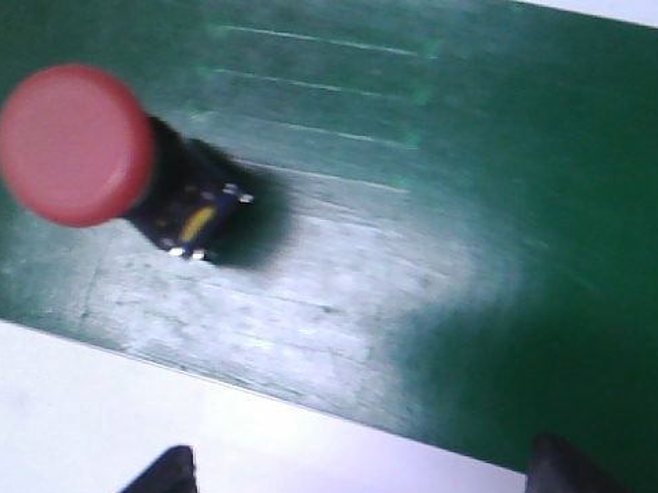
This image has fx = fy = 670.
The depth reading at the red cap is 7 inches.
